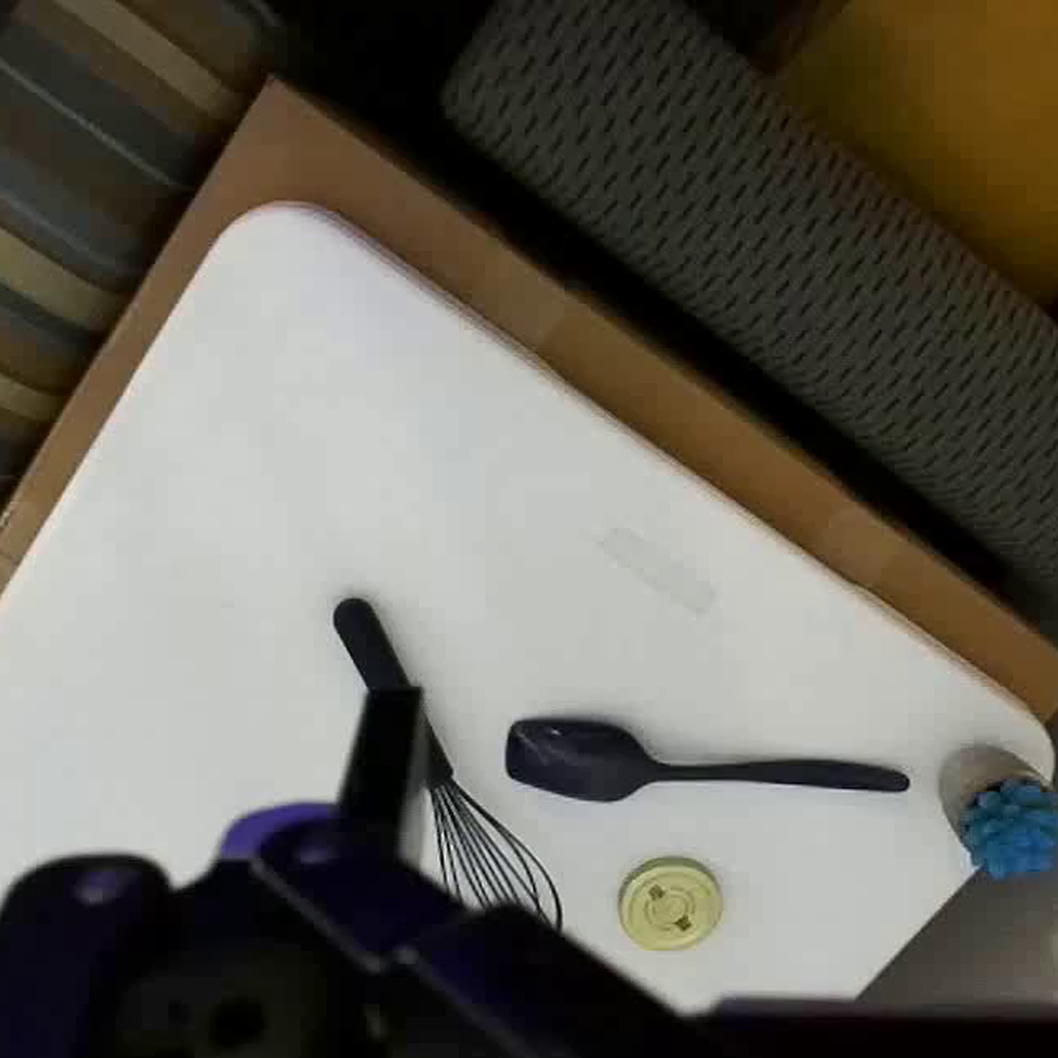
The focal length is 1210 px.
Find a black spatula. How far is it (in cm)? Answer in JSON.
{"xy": [586, 758], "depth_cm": 72.6}
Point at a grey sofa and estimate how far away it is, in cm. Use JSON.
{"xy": [969, 362], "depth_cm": 73.9}
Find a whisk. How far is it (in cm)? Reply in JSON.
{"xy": [368, 642], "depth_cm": 69.5}
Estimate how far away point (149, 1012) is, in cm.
10.3
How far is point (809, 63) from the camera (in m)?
0.74
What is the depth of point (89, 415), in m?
0.69
